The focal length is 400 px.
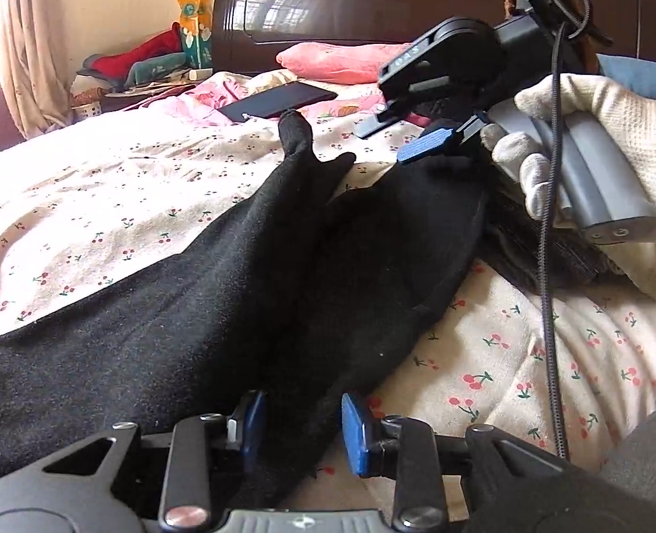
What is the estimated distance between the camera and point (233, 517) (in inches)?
2.22

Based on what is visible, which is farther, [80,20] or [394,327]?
[80,20]

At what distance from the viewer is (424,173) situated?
0.339m

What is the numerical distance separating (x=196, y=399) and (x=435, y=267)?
18.6cm

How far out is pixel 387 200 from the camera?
32.7 centimetres

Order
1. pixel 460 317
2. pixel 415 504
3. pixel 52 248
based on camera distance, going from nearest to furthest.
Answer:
pixel 415 504 → pixel 460 317 → pixel 52 248

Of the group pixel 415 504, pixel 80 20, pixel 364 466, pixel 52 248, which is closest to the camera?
pixel 415 504

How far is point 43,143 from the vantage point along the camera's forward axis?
0.677 metres

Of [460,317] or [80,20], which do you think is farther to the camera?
[80,20]

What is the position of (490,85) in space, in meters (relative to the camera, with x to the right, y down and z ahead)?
(0.108, -0.121, 0.230)

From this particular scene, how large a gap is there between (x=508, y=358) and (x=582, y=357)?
2.59 inches

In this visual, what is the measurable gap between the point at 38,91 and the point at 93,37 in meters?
0.450

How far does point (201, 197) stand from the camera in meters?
0.347

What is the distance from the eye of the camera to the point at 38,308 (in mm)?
234

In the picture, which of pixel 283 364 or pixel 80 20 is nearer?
pixel 283 364

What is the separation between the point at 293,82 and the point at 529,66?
2.591ft

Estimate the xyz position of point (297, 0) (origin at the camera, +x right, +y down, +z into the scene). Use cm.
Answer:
(-8.1, -85.0, 106.4)

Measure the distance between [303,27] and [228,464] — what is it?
1267 millimetres

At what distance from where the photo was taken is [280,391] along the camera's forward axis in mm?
164

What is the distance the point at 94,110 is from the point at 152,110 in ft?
3.676

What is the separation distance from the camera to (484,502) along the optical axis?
0.059 metres

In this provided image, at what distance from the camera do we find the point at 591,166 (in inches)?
6.71

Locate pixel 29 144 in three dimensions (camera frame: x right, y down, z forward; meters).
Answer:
(-0.692, -0.309, 0.717)
